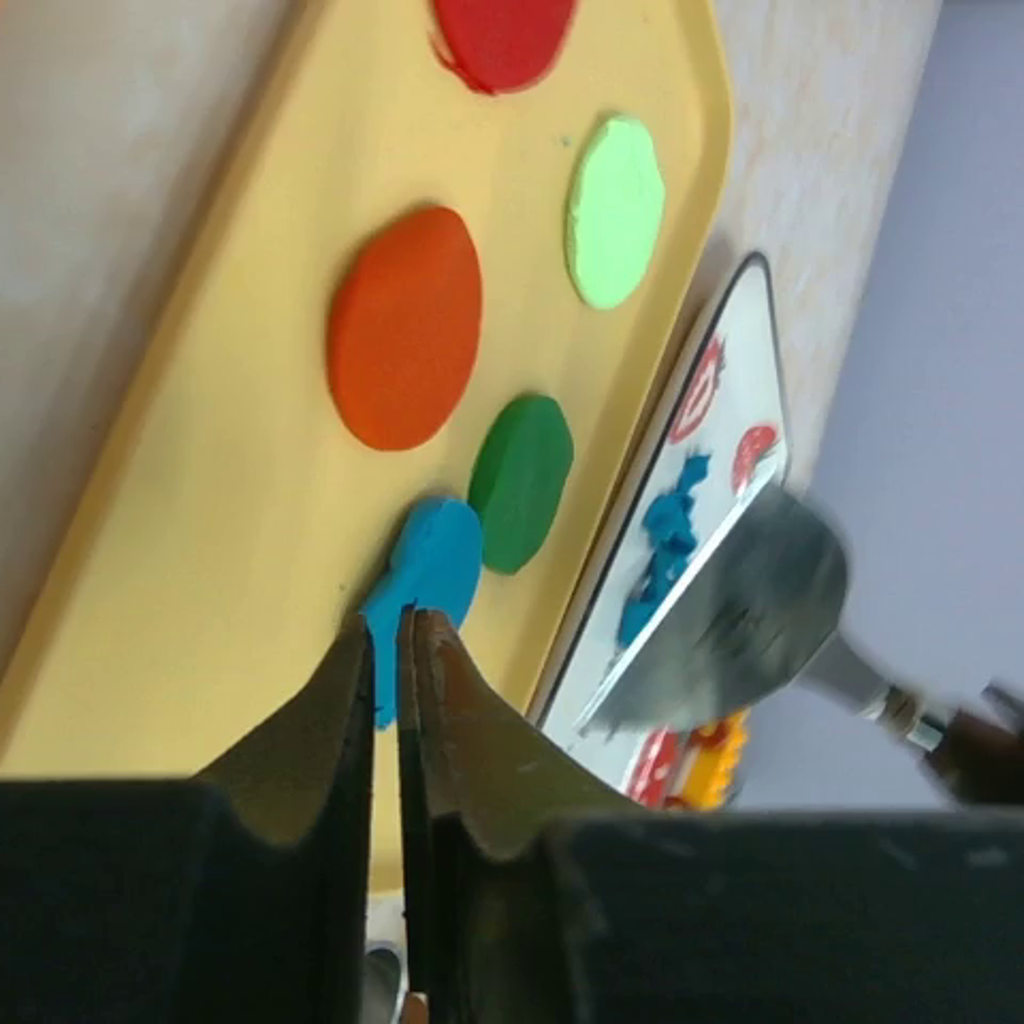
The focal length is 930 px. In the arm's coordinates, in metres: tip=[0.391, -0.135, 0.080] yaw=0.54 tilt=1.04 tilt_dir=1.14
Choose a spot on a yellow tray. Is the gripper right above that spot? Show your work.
Yellow tray: at (205, 536)
Going straight down, the gripper lands at: (153, 547)
Offset right in the image ≈ 0.014 m
Offset up in the image ≈ -0.002 m
Image right, in the arm's axes = (cos(yaw), sin(yaw)) = (cos(0.54), sin(0.54)) = (0.858, 0.514)
Image up, in the arm's axes = (-sin(yaw), cos(yaw)) = (-0.514, 0.858)
Move = offset right * image right + offset up * image up = 0.014 * (0.858, 0.514) + (-0.002) * (-0.514, 0.858) = (0.013, 0.005) m
Goal = tip + move = (0.391, -0.135) + (0.013, 0.005) = (0.404, -0.130) m
Length of the move = sqrt(0.013^2 + 0.005^2) = 0.014 m
Lined up (within 0.02 m)? 0.014 < 0.02, so yes
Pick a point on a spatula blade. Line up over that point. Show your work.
Spatula blade: at (734, 615)
Going straight down, the gripper lands at: (153, 547)
Offset right in the image ≈ 0.146 m
Offset up in the image ≈ -0.052 m
Image right, in the arm's axes = (cos(yaw), sin(yaw)) = (cos(0.54), sin(0.54)) = (0.858, 0.514)
Image up, in the arm's axes = (-sin(yaw), cos(yaw)) = (-0.514, 0.858)
Move = offset right * image right + offset up * image up = 0.146 * (0.858, 0.514) + (-0.052) * (-0.514, 0.858) = (0.152, 0.030) m
Goal = tip + move = (0.391, -0.135) + (0.152, 0.030) = (0.543, -0.105) m
Length of the move = sqrt(0.152^2 + 0.030^2) = 0.155 m
Lined up already (within 0.02 m)? 0.155 >= 0.02, so no
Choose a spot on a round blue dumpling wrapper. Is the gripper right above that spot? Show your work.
Round blue dumpling wrapper: at (438, 560)
Going straight down, the gripper lands at: (153, 547)
Offset right in the image ≈ 0.097 m
Offset up in the image ≈ -0.036 m
Image right, in the arm's axes = (cos(yaw), sin(yaw)) = (cos(0.54), sin(0.54)) = (0.858, 0.514)
Image up, in the arm's axes = (-sin(yaw), cos(yaw)) = (-0.514, 0.858)
Move = offset right * image right + offset up * image up = 0.097 * (0.858, 0.514) + (-0.036) * (-0.514, 0.858) = (0.102, 0.019) m
Goal = tip + move = (0.391, -0.135) + (0.102, 0.019) = (0.493, -0.116) m
Length of the move = sqrt(0.102^2 + 0.019^2) = 0.104 m
Lined up (within 0.02 m)? 0.104 >= 0.02, so no
